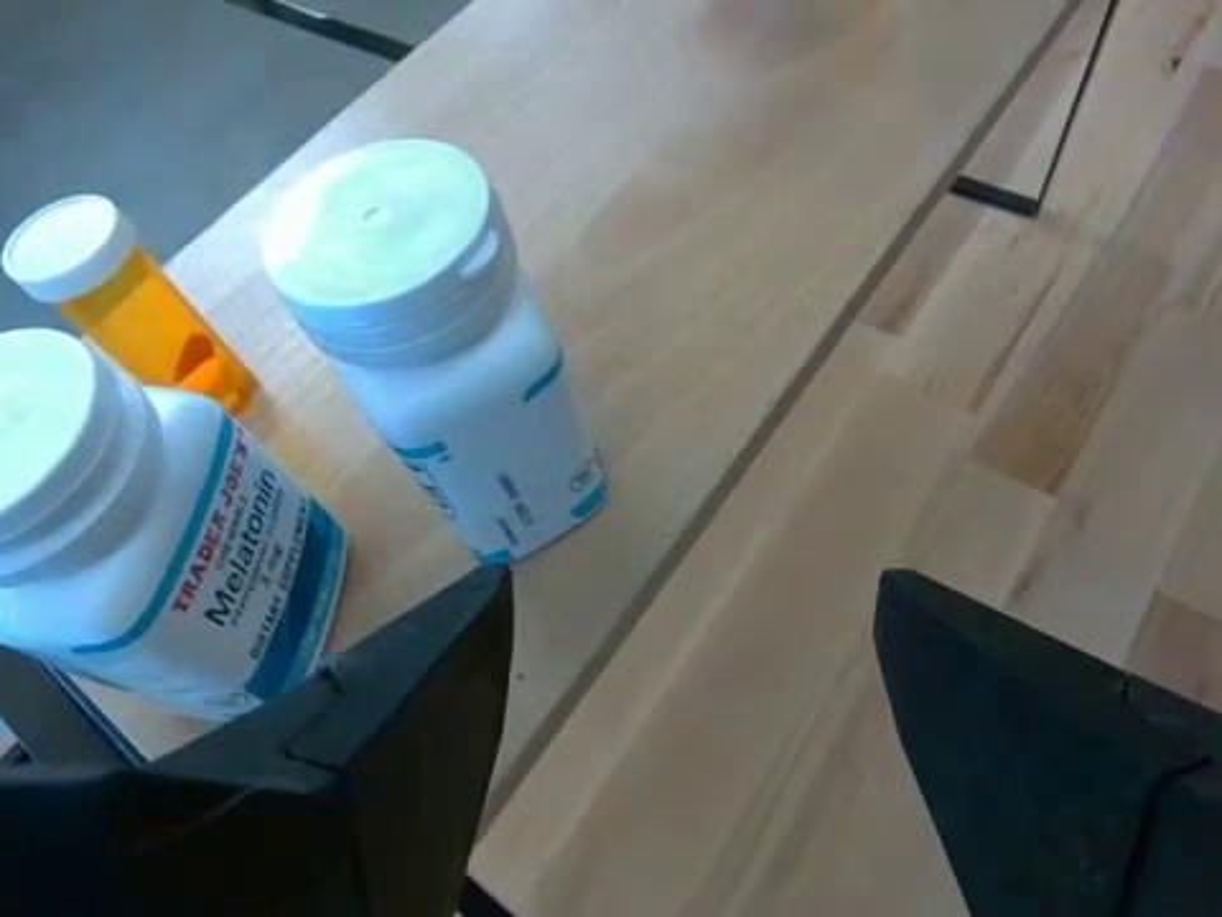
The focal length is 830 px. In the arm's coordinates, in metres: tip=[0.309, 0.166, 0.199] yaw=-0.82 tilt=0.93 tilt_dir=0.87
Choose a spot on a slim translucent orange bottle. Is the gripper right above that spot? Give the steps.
Slim translucent orange bottle: at (123, 309)
Going straight down, the gripper lands at: (765, 845)
Offset right in the picture ≈ -0.133 m
Offset up in the picture ≈ 0.090 m
Picture right, in the arm's axes = (cos(yaw), sin(yaw)) = (cos(-0.82), sin(-0.82)) = (0.682, -0.731)
Picture up, in the arm's axes = (-sin(yaw), cos(yaw)) = (0.731, 0.682)
Move = offset right × picture right + offset up × picture up = -0.133 × (0.682, -0.731) + 0.090 × (0.731, 0.682) = (-0.025, 0.159) m
Target = tip + move = (0.309, 0.166) + (-0.025, 0.159) = (0.284, 0.325) m
Distance to move = √((-0.025)² + 0.159²) = 0.161 m
Lined up (within 0.02 m)? 0.161 ≥ 0.02, so no
